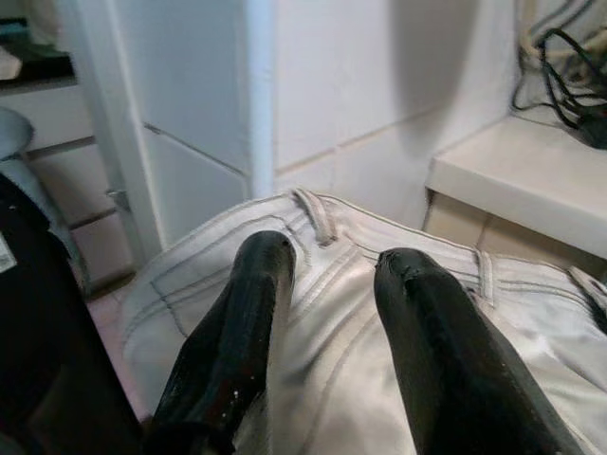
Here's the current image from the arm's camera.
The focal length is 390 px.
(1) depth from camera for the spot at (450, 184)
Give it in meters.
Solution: 0.378
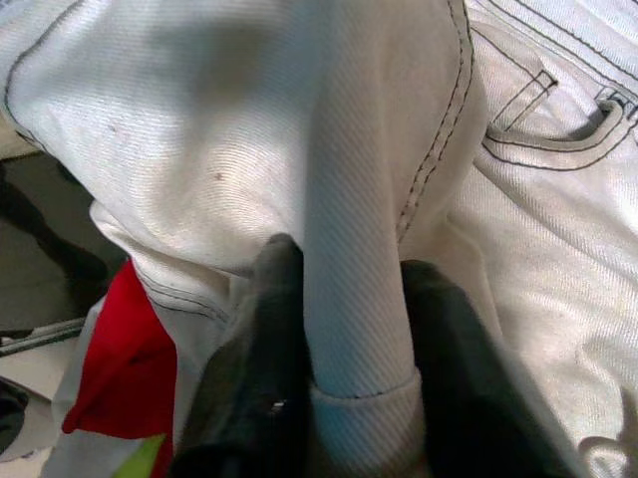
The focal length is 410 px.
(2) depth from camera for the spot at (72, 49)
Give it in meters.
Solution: 0.098
